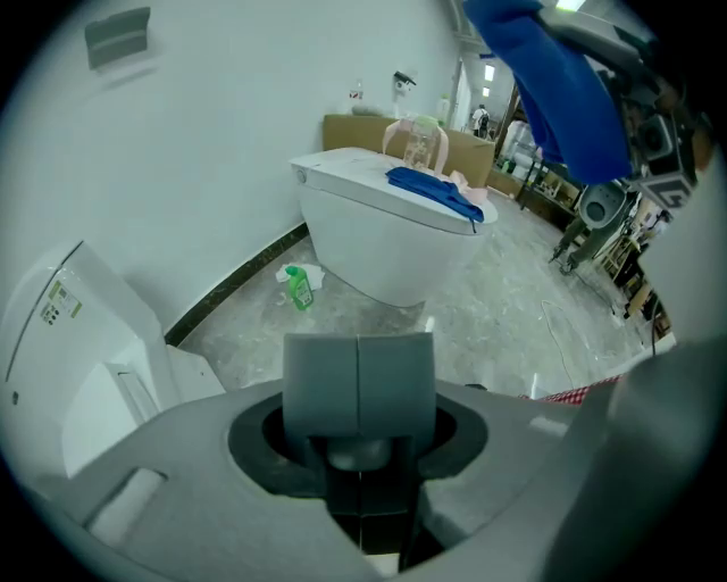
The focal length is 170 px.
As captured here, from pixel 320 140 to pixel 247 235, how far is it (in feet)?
2.09

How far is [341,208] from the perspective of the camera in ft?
1.66

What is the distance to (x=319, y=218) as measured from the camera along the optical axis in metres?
0.61

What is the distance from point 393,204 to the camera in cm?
39.0

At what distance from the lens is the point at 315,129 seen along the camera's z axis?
2.224ft

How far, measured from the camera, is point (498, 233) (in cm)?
123.1

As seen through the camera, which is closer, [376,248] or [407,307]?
[376,248]

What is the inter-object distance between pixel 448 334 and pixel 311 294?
0.60 m

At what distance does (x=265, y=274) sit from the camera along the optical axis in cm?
83.0

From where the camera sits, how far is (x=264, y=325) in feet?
2.17

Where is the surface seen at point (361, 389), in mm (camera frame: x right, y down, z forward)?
(2, 43, 65)

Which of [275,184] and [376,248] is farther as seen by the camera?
[275,184]

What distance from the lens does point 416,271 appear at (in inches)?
20.57

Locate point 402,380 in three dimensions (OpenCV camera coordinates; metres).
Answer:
(0.019, 0.040, 0.066)

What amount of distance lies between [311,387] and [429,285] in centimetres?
57.1

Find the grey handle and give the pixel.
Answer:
[357,370]

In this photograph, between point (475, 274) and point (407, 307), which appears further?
point (475, 274)

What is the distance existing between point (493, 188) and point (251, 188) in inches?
138.09
